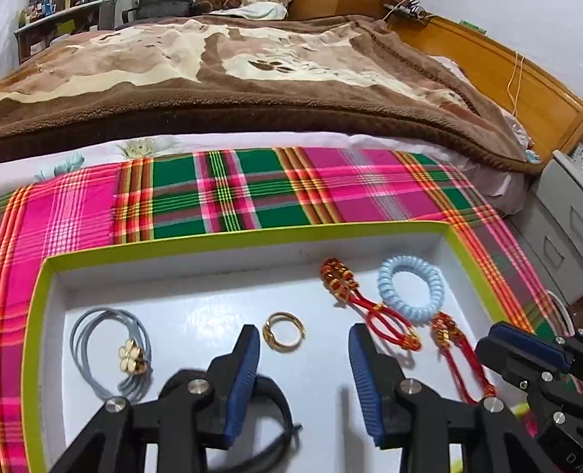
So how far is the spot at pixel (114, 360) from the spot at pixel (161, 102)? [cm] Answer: I get 33.1cm.
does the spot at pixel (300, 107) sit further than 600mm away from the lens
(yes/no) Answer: No.
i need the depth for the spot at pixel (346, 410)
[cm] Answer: Estimated at 12.7cm.
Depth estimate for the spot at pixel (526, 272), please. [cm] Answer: Maybe 23.3cm.
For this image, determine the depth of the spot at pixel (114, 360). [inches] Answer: Estimated at 4.7in.
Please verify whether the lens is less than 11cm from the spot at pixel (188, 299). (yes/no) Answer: No.
